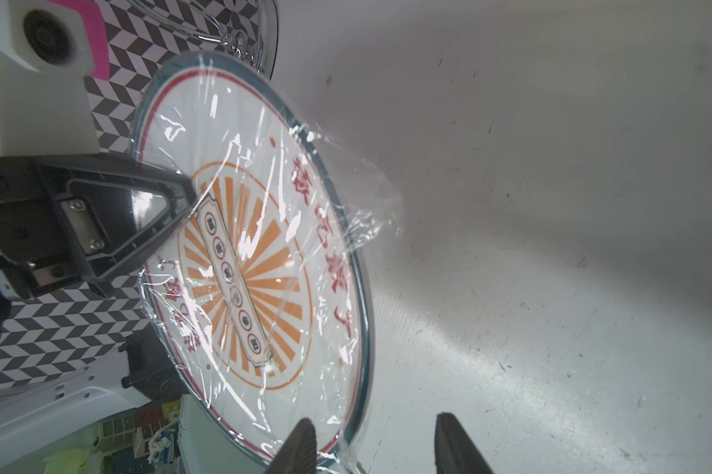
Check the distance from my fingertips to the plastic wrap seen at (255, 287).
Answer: 0.081 m
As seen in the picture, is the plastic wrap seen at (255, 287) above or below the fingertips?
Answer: above
